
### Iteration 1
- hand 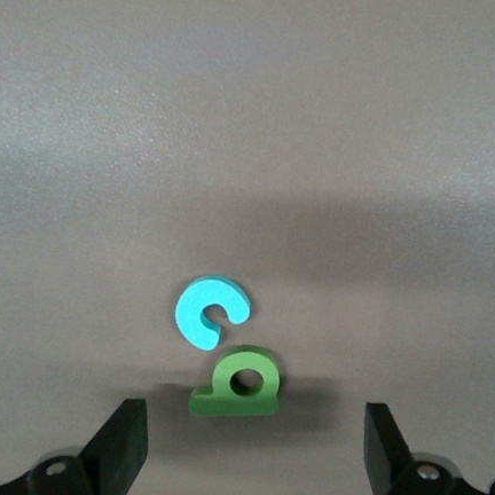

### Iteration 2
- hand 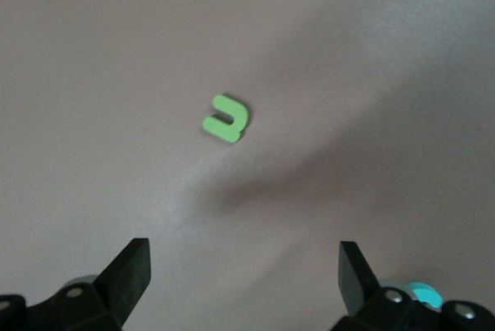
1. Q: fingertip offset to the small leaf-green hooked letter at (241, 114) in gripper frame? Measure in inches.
left 0.2in, up 2.8in and forward 1.6in
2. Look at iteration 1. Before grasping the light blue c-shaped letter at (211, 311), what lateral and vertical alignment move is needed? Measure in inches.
left 0.6in and up 1.8in
